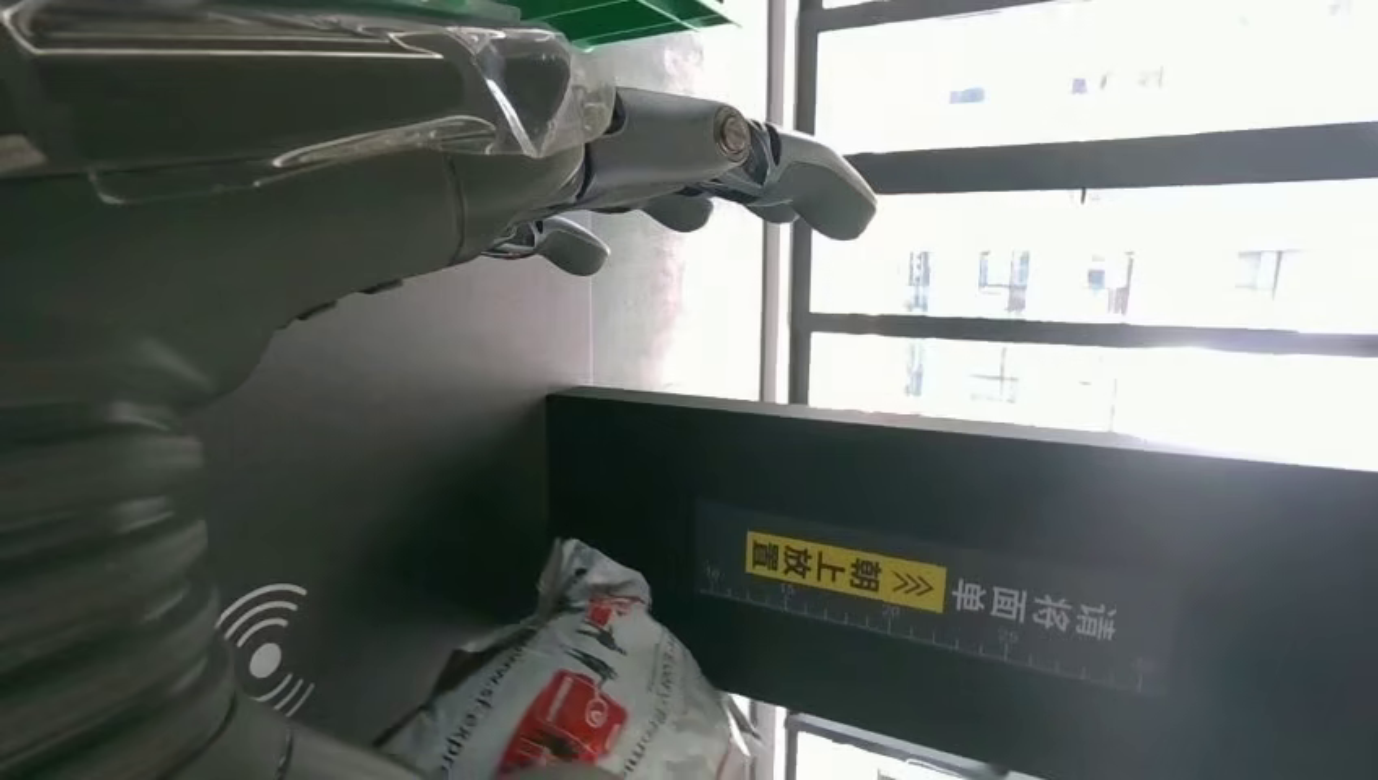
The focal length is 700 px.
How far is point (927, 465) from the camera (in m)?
0.310
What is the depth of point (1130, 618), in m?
0.281
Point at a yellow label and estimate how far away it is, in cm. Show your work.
Pixel: (905, 584)
Endpoints: (746, 553), (944, 590)
Apparent size = sqrt((944 - 746)^2 + (590 - 553)^2) = 201 px
Physical size ≈ 9.5 cm
Depth = focal length * physical size / apparent size = 700 * 9.5 / 201 = 33.1 cm
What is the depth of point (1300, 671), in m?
0.258
